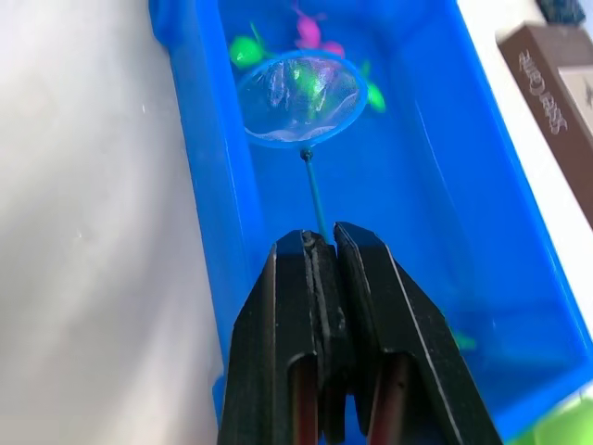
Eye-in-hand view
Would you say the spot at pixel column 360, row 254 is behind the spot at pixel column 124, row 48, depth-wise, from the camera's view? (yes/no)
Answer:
No
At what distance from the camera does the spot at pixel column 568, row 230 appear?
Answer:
39.7 cm
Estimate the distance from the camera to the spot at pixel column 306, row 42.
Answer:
24.9 cm
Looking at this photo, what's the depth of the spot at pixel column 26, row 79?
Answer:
18.2 cm
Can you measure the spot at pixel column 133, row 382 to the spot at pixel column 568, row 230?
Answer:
44.6 cm
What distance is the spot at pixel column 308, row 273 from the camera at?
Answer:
7.0 cm
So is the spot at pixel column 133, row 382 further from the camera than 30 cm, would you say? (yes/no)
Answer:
No
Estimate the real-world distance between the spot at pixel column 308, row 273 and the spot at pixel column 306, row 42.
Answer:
22.3 cm
